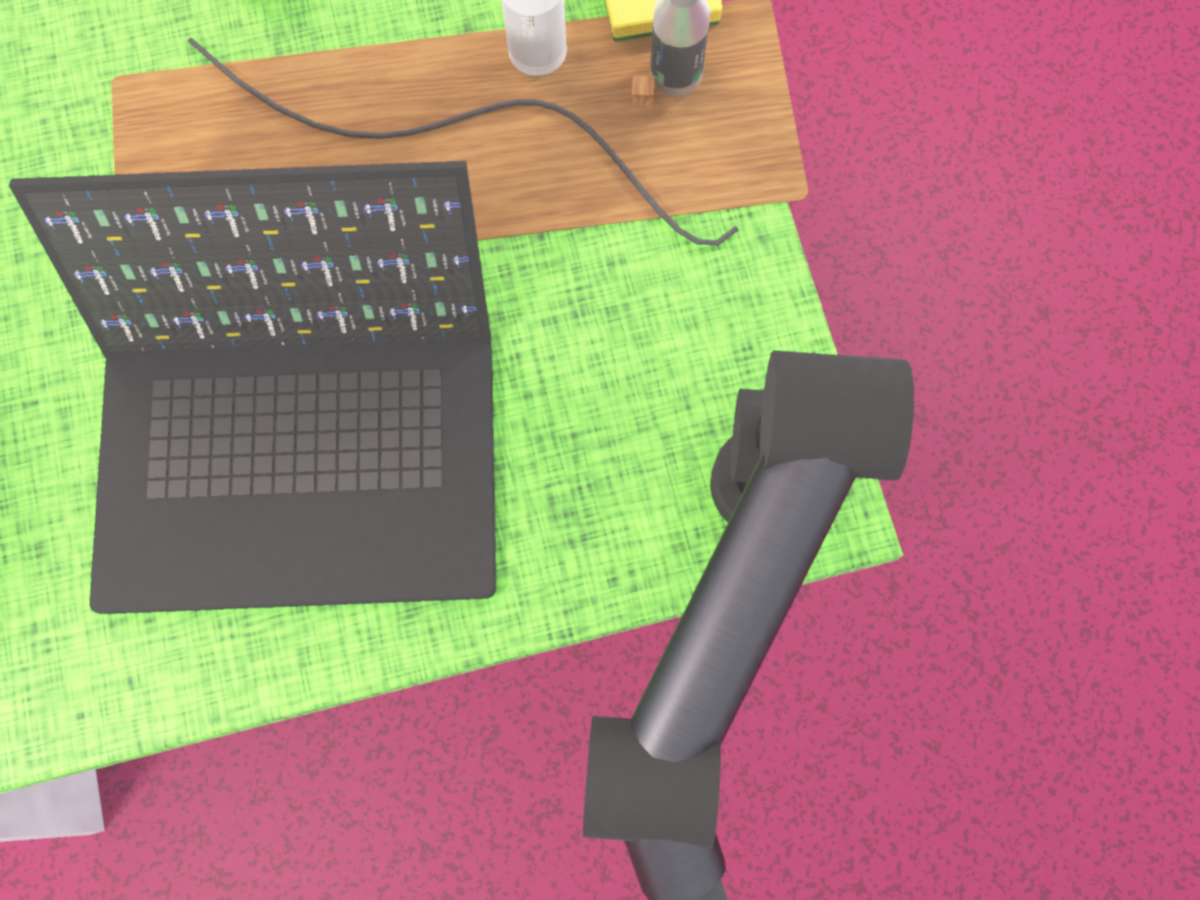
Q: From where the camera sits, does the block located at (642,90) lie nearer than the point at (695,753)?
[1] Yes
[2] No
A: 2
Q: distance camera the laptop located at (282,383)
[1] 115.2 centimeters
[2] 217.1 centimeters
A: 1
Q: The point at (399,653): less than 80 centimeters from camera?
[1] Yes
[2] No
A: 2
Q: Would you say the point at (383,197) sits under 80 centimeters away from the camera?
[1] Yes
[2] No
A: 2
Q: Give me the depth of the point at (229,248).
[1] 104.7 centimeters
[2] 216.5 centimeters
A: 1
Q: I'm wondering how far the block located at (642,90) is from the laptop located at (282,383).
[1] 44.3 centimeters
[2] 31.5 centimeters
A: 1
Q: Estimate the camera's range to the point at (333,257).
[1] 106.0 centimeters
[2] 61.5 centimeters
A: 1
